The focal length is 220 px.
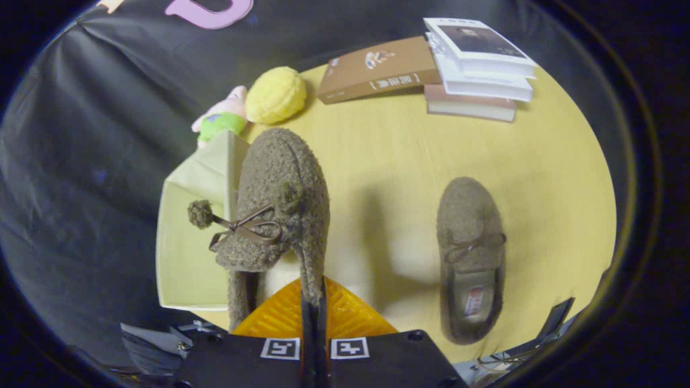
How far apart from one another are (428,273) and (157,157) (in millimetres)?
1177

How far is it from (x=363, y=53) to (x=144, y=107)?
992mm

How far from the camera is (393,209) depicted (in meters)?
0.325

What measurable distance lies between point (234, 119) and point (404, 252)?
1.869 ft

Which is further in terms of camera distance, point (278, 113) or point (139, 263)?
point (139, 263)

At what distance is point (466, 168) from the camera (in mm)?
307

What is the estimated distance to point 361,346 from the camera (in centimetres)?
6.3

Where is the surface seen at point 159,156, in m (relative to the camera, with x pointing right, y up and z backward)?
(-0.892, 0.217, -0.770)

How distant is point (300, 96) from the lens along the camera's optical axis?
0.476 meters

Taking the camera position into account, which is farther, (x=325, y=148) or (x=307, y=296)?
(x=325, y=148)

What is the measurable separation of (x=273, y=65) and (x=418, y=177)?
30.36 inches

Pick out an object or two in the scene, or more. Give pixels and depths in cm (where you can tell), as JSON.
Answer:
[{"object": "held shoe", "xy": [279, 214]}, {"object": "storage box", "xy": [192, 240], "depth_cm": 32.3}, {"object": "bench", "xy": [392, 147], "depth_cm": 37.2}, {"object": "brown book", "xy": [377, 70], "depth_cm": 38.3}]

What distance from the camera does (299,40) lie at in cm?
59.0

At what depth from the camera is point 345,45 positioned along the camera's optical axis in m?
0.615

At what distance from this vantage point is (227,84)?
0.756 m

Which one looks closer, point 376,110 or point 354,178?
point 354,178

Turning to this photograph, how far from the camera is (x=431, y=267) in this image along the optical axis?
26.8 cm

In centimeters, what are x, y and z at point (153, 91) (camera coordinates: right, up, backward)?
(-88.7, 57.9, -62.8)
